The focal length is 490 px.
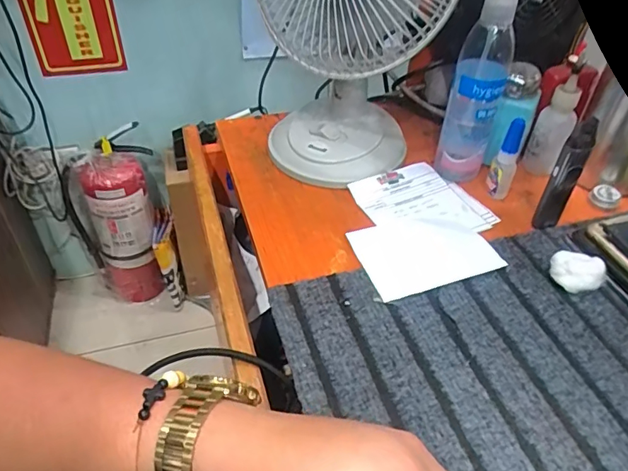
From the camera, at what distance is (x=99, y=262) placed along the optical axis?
133.5cm

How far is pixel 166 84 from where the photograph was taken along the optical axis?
1172 millimetres

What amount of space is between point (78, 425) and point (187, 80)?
1.073 m

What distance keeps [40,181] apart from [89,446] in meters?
1.073

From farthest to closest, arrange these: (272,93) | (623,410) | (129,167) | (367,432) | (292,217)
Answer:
1. (272,93)
2. (129,167)
3. (292,217)
4. (623,410)
5. (367,432)

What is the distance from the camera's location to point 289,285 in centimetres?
40.3

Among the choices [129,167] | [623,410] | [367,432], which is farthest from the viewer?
[129,167]

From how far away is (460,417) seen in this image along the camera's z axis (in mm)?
321

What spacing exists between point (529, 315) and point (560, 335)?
0.026 m

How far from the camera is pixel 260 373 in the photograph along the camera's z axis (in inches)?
13.66

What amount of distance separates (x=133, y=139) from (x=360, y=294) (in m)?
0.928

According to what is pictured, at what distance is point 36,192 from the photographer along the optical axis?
3.915 ft

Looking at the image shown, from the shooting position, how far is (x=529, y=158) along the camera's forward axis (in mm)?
543

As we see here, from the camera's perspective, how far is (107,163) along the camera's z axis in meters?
1.114

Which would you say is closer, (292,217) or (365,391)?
(365,391)

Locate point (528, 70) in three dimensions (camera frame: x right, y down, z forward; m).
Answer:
(0.213, -0.164, 0.486)

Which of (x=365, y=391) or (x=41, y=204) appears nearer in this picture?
(x=365, y=391)

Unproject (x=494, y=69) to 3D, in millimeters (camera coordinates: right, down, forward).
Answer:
(170, -157, 460)

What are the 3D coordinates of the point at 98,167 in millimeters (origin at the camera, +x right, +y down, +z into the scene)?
(-486, -154, 1101)

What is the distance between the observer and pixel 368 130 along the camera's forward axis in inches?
21.15

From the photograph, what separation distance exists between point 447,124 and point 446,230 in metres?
0.115

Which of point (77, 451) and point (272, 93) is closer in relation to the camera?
point (77, 451)

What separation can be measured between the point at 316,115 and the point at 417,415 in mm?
351
